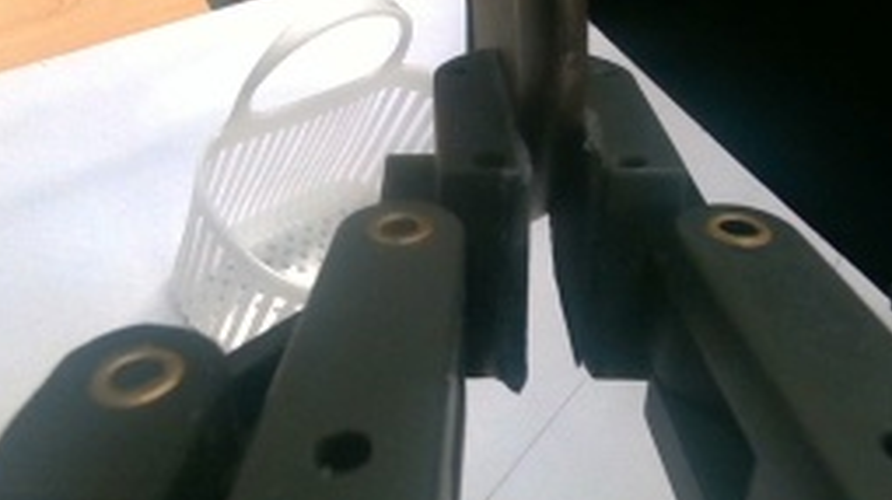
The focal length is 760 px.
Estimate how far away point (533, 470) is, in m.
0.361
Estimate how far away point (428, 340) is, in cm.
6.5
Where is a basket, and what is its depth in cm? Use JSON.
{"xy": [292, 159], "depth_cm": 33.6}
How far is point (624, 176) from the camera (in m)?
0.085
